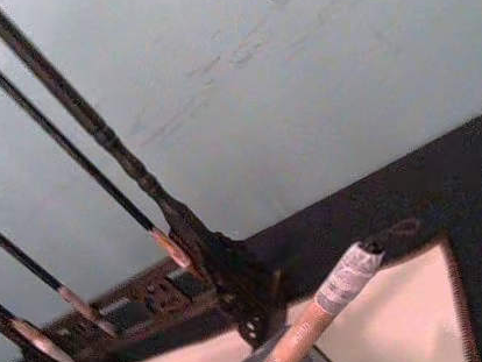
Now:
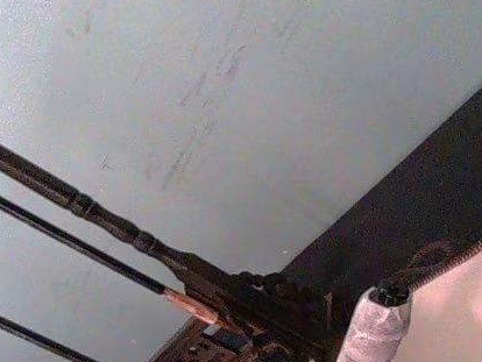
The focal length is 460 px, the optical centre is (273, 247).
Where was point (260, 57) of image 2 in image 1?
[270, 59]
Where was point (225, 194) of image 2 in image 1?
[200, 166]
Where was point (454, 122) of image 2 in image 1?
[408, 160]
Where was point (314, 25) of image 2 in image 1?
[323, 48]
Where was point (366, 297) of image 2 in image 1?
[354, 246]
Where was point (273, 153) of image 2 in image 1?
[254, 142]
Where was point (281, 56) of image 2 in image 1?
[287, 63]
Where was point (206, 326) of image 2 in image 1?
[174, 269]
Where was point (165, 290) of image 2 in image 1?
[153, 228]
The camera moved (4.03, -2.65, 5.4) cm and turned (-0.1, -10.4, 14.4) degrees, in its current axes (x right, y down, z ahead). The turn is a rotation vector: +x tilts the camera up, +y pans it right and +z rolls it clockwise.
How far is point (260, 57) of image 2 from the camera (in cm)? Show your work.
Same point in image 1: (270, 59)
Lens distortion: small
With the camera's turn undone = (270, 59) rotated by (0.1, 10.4, -14.4) degrees = (306, 53)
Shift in x = 306 − 260 = 46 px
Pixels from centre = 306 − 273 = 33 px
Depth = (focal length × move right − pixels from centre × move ahead) ÷ shift = (460 × 4.03 − 33 × 5.4) ÷ 46 = (1853.8 − 178.2) ÷ 46 = 1675.6 ÷ 46 = 36.4 cm
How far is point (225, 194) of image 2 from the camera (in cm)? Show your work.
Same point in image 1: (200, 166)
Lens distortion: small
With the camera's turn undone = (200, 166) rotated by (0.1, 10.4, -14.4) degrees = (266, 176)
Shift in x = 266 − 225 = 41 px
Pixels from centre = 266 − 273 = -7 px
Depth = (focal length × move right − pixels from centre × move ahead) ÷ shift = (460 × 4.03 − (-7) × 5.4) ÷ 41 = (1853.8 − (-37.8)) ÷ 41 = 1891.6 ÷ 41 = 46.1 cm
